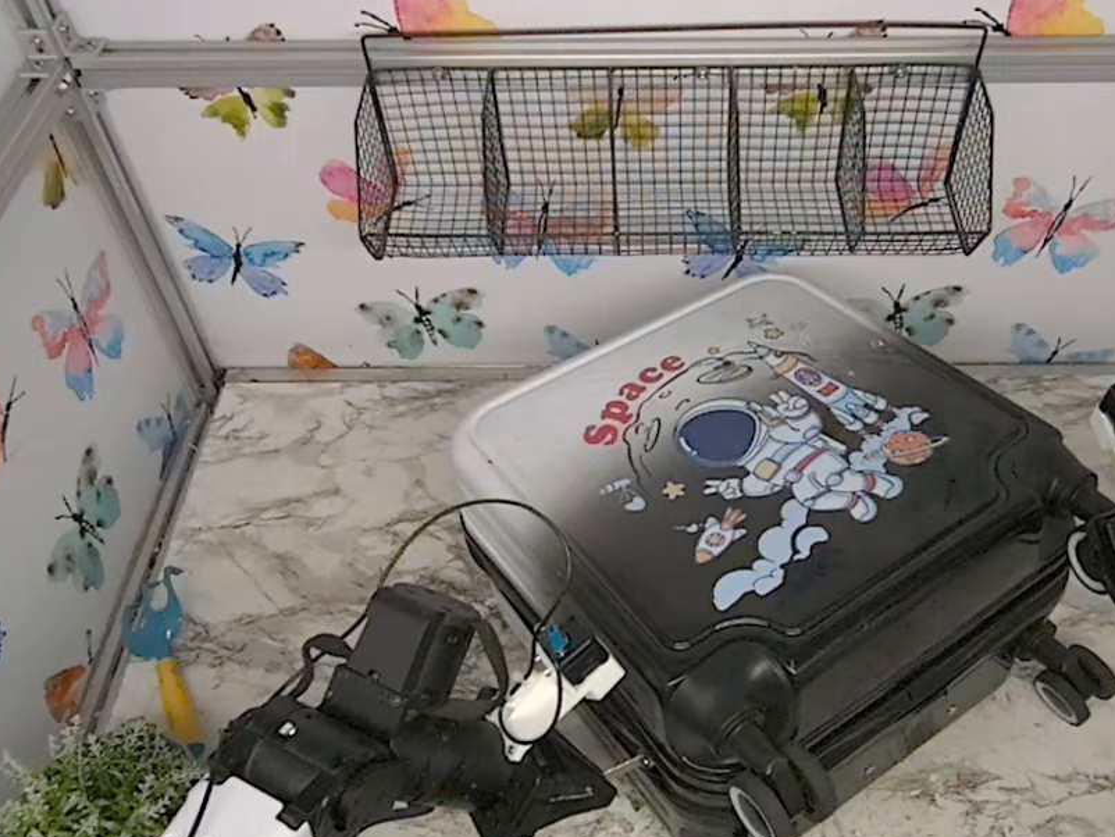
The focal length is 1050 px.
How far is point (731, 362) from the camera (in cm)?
90.4
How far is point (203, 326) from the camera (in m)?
1.214
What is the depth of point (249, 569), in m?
1.065
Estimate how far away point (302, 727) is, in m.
0.557
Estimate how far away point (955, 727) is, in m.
0.905
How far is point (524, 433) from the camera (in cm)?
86.6
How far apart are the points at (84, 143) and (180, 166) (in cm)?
8.5
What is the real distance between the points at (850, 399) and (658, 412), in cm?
15.8
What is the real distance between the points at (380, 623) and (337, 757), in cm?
8.6
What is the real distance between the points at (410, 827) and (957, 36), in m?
0.851
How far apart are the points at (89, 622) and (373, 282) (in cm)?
46.1
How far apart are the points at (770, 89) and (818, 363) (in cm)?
26.0
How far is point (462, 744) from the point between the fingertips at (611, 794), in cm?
13.9
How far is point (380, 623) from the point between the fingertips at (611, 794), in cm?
23.3
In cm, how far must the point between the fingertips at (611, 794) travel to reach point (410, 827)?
24.6
